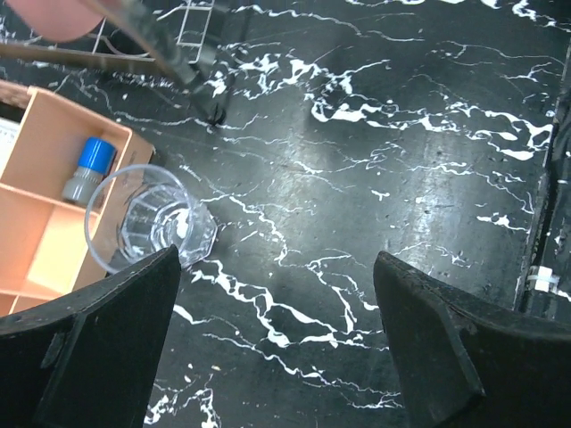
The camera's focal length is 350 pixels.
How far back from the lens is the table seen at <357, 178> (cm)? A rough figure will do. Tell me briefly.
Along the camera's viewing axis, the table seen at <357, 178> is 33 cm out.

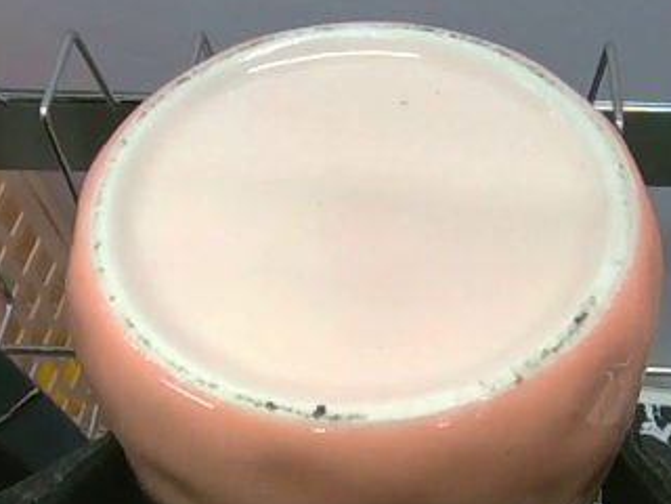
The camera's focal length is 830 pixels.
How far back from the lens is the spot at pixel <267, 133> (cm)? A rough figure will do. Tell me briefly.
Along the camera's viewing axis, the spot at pixel <267, 133> is 12 cm out.

